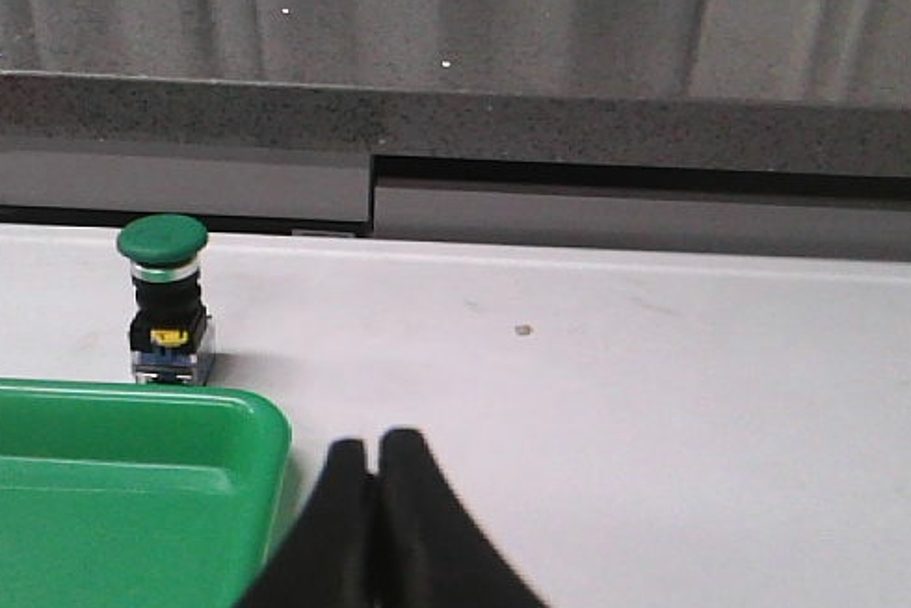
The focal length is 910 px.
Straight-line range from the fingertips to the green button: 29 centimetres.
